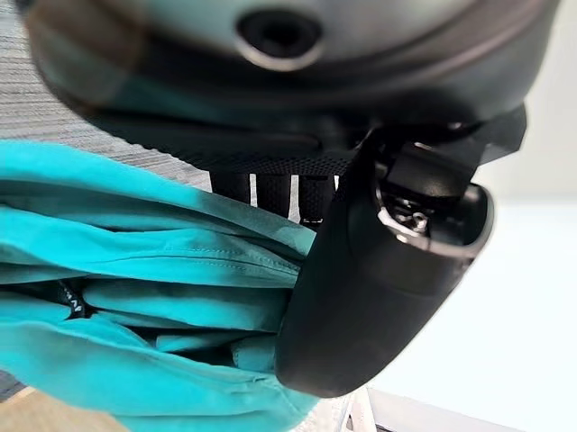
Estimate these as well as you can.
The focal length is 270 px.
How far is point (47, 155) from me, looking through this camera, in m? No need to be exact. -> 0.10 meters.
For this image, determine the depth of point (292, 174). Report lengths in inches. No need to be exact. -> 4 inches.
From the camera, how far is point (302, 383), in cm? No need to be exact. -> 10 centimeters.
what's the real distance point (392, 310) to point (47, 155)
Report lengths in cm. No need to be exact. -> 13 centimeters.
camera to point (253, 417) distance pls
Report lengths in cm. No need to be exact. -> 12 centimeters.
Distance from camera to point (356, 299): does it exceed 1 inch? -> Yes.
